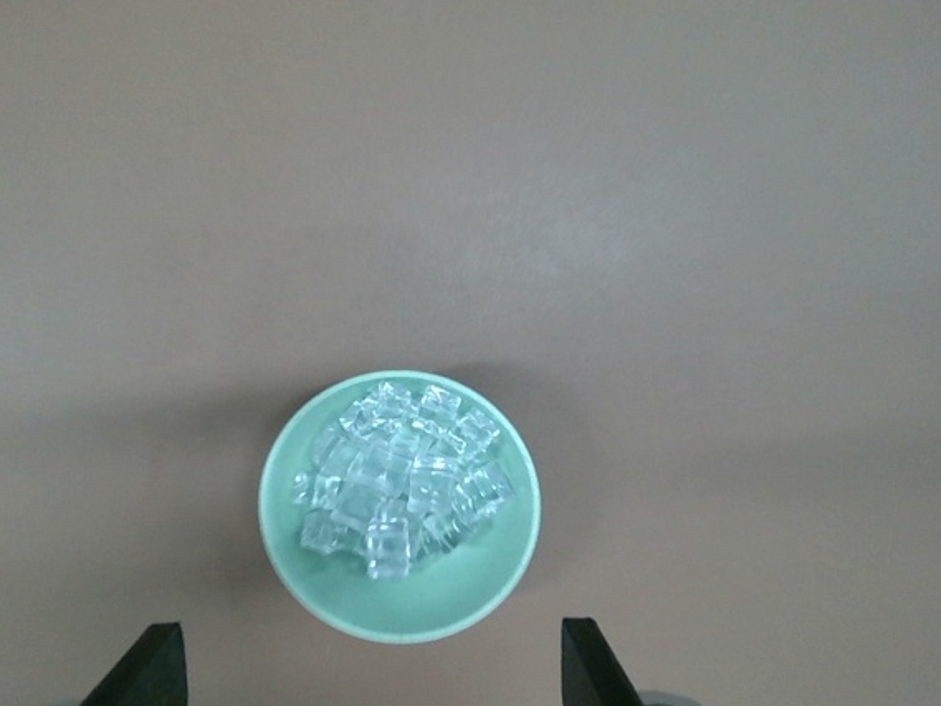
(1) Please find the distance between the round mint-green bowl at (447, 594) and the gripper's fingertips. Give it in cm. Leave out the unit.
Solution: 16.8
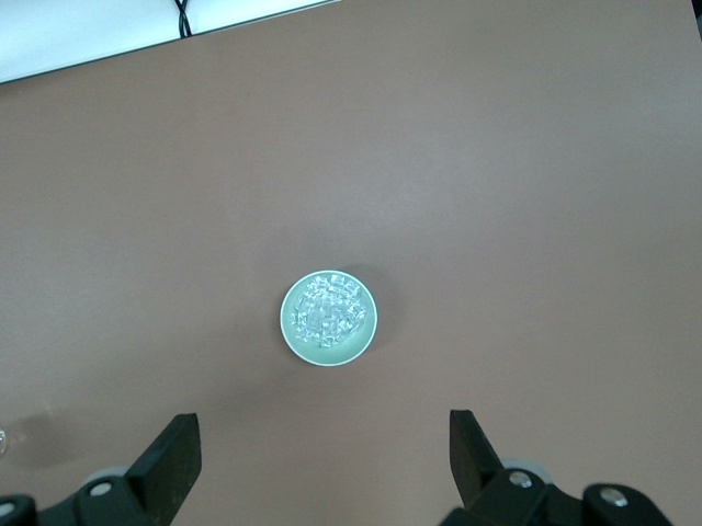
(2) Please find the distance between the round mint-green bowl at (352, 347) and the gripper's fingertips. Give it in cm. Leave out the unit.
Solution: 44.2
